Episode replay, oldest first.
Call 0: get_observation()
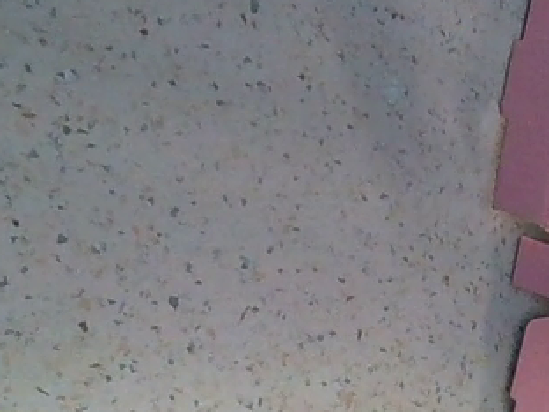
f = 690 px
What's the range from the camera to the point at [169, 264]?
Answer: Roughly 225 mm.
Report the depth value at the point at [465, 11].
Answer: It's about 291 mm away.
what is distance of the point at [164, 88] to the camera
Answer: The camera is 229 mm from the point at [164, 88].
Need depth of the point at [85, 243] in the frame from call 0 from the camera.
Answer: Close to 214 mm.
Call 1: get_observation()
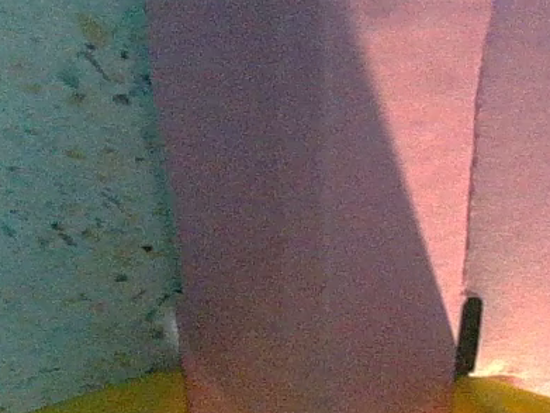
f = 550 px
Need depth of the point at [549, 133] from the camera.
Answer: Close to 79 mm.
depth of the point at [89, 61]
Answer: 74 mm, roughly.
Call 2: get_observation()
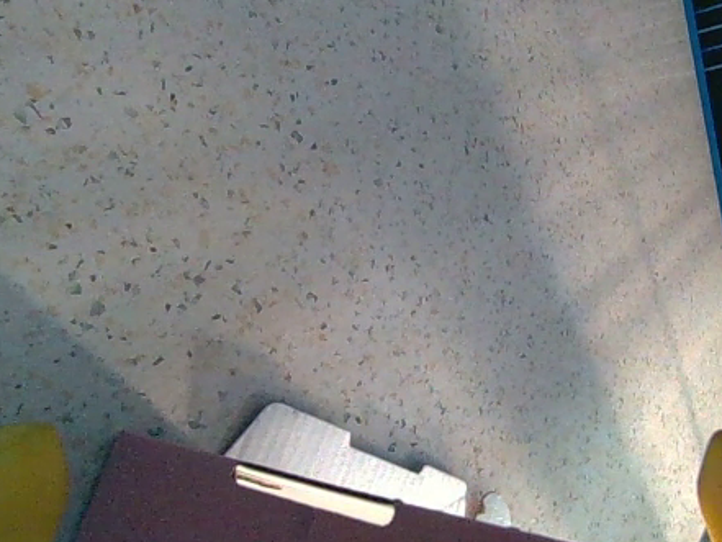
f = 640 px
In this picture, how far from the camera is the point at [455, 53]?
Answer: Estimated at 274 mm.
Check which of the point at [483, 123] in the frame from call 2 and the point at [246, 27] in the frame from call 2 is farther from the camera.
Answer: The point at [483, 123] in the frame from call 2, by depth.
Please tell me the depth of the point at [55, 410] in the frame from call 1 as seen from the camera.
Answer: I'd estimate 77 mm.
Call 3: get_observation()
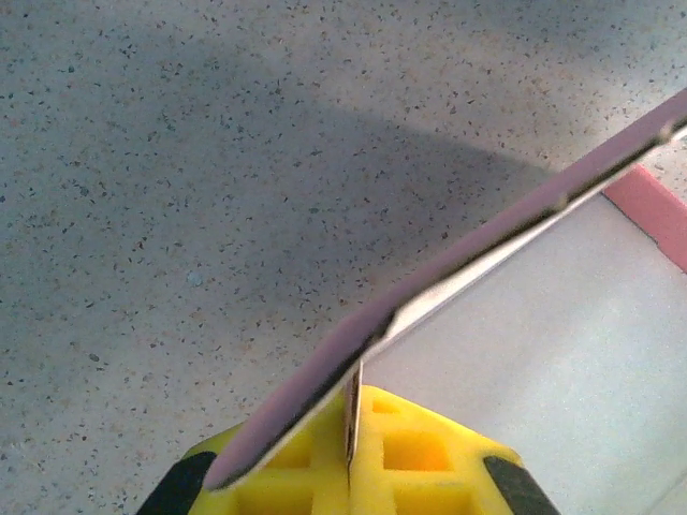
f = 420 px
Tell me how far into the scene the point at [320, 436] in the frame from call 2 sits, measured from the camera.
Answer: I'd estimate 201 mm.
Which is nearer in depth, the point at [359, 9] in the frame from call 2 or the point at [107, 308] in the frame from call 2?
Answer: The closer one is the point at [107, 308] in the frame from call 2.
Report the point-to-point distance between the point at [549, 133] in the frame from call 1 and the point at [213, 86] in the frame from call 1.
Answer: It comes to 50 mm.
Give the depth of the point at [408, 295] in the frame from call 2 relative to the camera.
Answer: About 242 mm.
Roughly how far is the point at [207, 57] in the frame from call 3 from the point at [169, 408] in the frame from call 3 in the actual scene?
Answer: Looks like 186 mm.
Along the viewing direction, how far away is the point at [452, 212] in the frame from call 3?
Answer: About 235 mm from the camera.
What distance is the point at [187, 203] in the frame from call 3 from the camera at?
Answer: About 219 mm.
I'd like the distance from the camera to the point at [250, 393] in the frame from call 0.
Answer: Looks like 235 mm.
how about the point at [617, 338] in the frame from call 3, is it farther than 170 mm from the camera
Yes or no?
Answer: Yes.
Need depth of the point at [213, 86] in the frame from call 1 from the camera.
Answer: Roughly 68 mm.
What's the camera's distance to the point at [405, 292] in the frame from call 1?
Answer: Approximately 74 mm.
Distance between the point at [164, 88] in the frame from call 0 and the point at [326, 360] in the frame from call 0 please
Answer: It's about 110 mm.
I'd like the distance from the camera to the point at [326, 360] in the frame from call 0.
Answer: Depth: 249 mm.
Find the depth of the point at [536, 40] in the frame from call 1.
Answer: I'd estimate 74 mm.
